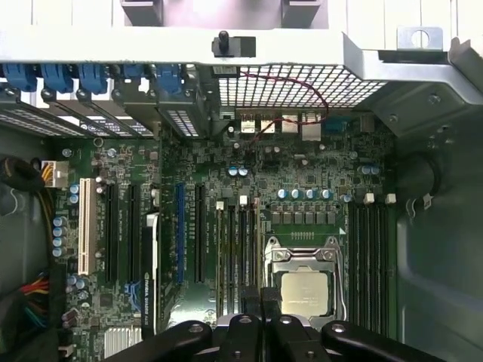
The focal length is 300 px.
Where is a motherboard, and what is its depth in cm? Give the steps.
Position in the image: (281, 210)
Opposite edges: (55, 248), (395, 218)
Span in pixels = √((395 − 55)² + (248 − 218)²) = 341 px
True span ≈ 31.7 cm
Depth = focal length × true span / span in pixels = 300 × 31.7 / 341 = 27.9 cm
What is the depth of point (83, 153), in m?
0.279
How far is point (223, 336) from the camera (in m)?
0.101
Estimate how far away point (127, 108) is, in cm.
17.9
